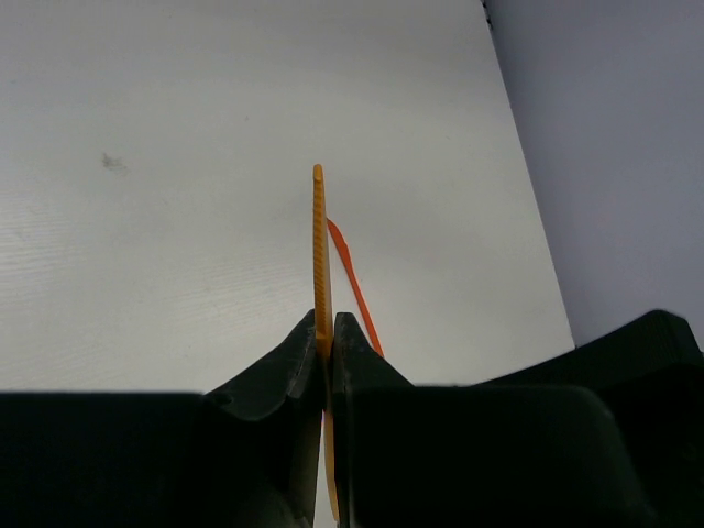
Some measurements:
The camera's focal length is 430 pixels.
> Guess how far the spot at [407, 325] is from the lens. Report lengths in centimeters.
Roughly 51.3cm from the viewpoint.
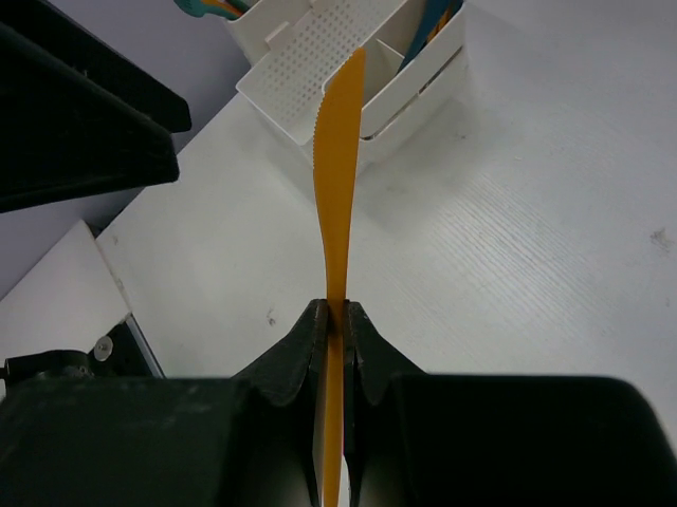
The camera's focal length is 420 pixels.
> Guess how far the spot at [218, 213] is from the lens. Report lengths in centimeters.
Roughly 51.0cm from the viewpoint.
